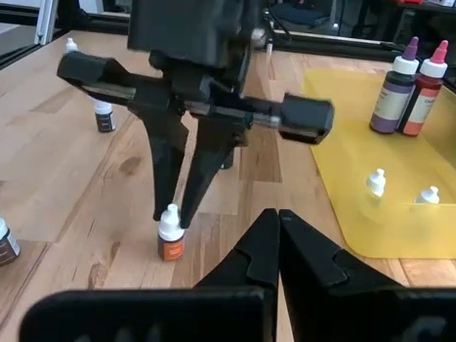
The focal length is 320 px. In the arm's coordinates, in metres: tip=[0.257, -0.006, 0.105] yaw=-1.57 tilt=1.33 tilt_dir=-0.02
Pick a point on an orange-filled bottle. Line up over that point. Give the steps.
Orange-filled bottle: pixel (170, 230)
Going straight down, the gripper lands: below the image
Error right in the image ≈ -0.055 m
Error up in the image ≈ 0.078 m
Image right, in the arm's axes = (cos(yaw), sin(yaw)) = (cos(-1.57), sin(-1.57)) = (0.001, -1.000)
Image up, in the arm's axes = (-sin(yaw), cos(yaw)) = (1.000, 0.001)
Move = error right × image right + error up × image up = -0.055 × (0.001, -1.000) + 0.078 × (1.000, 0.001) = (0.078, 0.055) m
New position = tip + move = (0.257, -0.006) + (0.078, 0.055) = (0.335, 0.049) m
Length of the move = √(0.078² + 0.055²) = 0.095 m
Lined up before moving (within 0.02 m)? 0.095 ≥ 0.02, so no
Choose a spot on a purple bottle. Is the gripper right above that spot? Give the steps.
Purple bottle: pixel (397, 87)
Going straight down, the gripper lands: below the image
Error right in the image ≈ 0.186 m
Error up in the image ≈ 0.304 m
Image right, in the arm's axes = (cos(yaw), sin(yaw)) = (cos(-1.57), sin(-1.57)) = (0.001, -1.000)
Image up, in the arm's axes = (-sin(yaw), cos(yaw)) = (1.000, 0.001)
Move = error right × image right + error up × image up = 0.186 × (0.001, -1.000) + 0.304 × (1.000, 0.001) = (0.304, -0.186) m
New position = tip + move = (0.257, -0.006) + (0.304, -0.186) = (0.561, -0.192) m
Length of the move = √(0.304² + (-0.186)²) = 0.356 m
Lined up (within 0.02 m)? 0.356 ≥ 0.02, so no
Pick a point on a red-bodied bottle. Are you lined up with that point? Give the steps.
Red-bodied bottle: pixel (433, 69)
Going straight down, the gripper lands: below the image
Error right in the image ≈ 0.222 m
Error up in the image ≈ 0.305 m
Image right, in the arm's axes = (cos(yaw), sin(yaw)) = (cos(-1.57), sin(-1.57)) = (0.001, -1.000)
Image up, in the arm's axes = (-sin(yaw), cos(yaw)) = (1.000, 0.001)
Move = error right × image right + error up × image up = 0.222 × (0.001, -1.000) + 0.305 × (1.000, 0.001) = (0.305, -0.222) m
New position = tip + move = (0.257, -0.006) + (0.305, -0.222) = (0.562, -0.228) m
Length of the move = √(0.305² + (-0.222)²) = 0.377 m
Lined up (within 0.02 m)? 0.377 ≥ 0.02, so no
